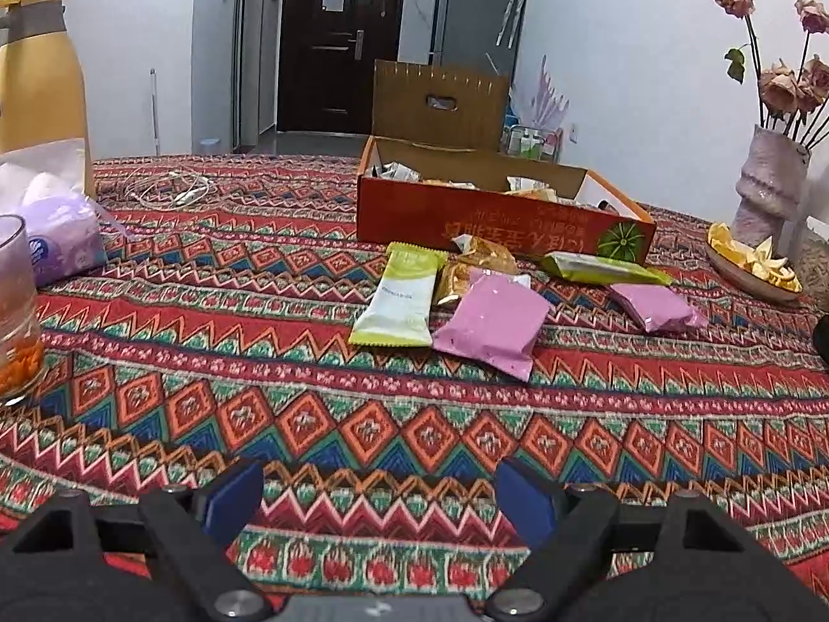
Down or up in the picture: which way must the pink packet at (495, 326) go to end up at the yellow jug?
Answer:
Up.
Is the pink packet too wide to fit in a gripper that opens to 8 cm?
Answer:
No.
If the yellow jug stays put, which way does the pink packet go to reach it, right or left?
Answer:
Left.
